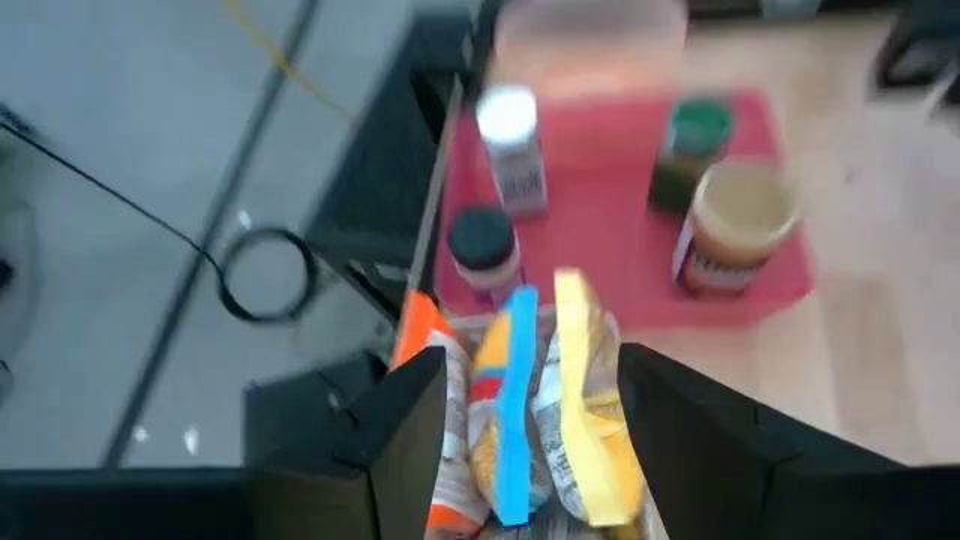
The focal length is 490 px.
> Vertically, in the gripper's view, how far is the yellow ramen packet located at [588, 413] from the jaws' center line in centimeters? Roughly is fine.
8 cm down
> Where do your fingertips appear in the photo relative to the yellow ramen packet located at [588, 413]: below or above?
above
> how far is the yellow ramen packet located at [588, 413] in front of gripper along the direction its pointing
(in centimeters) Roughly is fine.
9 cm
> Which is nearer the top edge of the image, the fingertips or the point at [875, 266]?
the point at [875, 266]
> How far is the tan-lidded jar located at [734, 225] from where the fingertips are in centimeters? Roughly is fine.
22 cm
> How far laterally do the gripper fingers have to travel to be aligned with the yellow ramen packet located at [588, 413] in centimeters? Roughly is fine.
4 cm to the right
